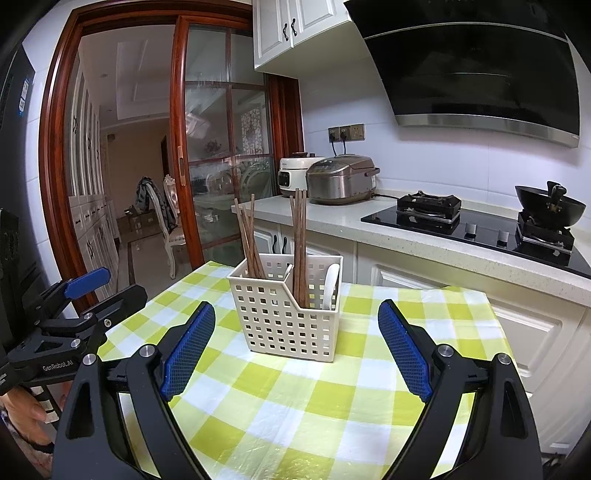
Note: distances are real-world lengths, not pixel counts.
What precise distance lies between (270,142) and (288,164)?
424mm

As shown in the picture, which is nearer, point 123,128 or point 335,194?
point 335,194

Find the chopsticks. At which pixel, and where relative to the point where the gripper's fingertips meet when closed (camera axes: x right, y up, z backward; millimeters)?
(299,240), offset (2, 41, -197)

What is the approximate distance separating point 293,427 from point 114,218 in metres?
5.172

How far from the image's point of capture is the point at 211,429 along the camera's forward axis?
204mm

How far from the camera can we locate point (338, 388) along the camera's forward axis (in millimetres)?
268

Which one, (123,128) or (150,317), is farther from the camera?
(123,128)

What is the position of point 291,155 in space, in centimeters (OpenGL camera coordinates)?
(-3.2, 50.2, -122.9)

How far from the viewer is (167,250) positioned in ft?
6.959

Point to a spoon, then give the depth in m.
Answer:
(330,286), 0.320 m

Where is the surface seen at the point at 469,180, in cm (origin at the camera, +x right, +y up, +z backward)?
(77.2, 28.6, -78.1)

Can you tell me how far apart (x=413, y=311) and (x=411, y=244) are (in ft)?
0.596

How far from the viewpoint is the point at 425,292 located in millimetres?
460

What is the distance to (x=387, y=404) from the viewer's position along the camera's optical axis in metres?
0.228

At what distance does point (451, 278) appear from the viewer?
0.469 meters

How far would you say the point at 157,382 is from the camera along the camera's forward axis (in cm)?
6.2

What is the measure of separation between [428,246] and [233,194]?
1206mm

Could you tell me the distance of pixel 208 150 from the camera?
1193 mm

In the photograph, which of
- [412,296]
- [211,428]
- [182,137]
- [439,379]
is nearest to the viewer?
[439,379]
